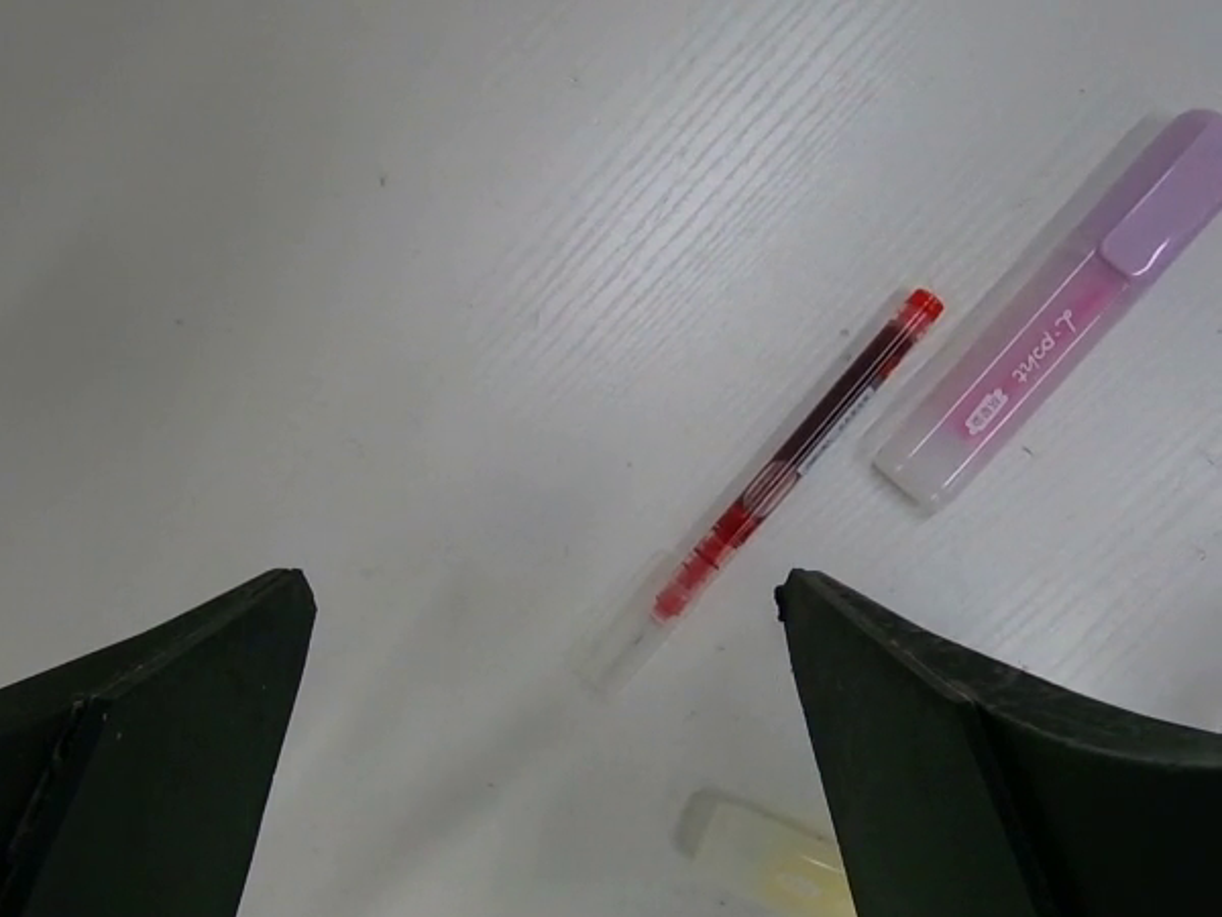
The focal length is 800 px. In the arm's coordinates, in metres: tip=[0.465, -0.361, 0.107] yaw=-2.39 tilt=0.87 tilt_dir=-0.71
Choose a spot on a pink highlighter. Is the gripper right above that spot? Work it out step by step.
Pink highlighter: at (1165, 198)
Spot straight below the gripper: (593, 549)
Gap right in the picture: about 0.145 m
Gap up in the picture: about 0.091 m
Picture right, in the arm's axes = (cos(yaw), sin(yaw)) = (cos(-2.39), sin(-2.39)) = (-0.731, -0.683)
Picture up, in the arm's axes = (-sin(yaw), cos(yaw)) = (0.683, -0.731)
Move = gap right * picture right + gap up * picture up = 0.145 * (-0.731, -0.683) + 0.091 * (0.683, -0.731) = (-0.044, -0.166) m
Target = tip + move = (0.465, -0.361) + (-0.044, -0.166) = (0.421, -0.527) m
Length of the move = sqrt((-0.044)^2 + (-0.166)^2) = 0.172 m
Lined up (within 0.02 m)? 0.172 >= 0.02, so no
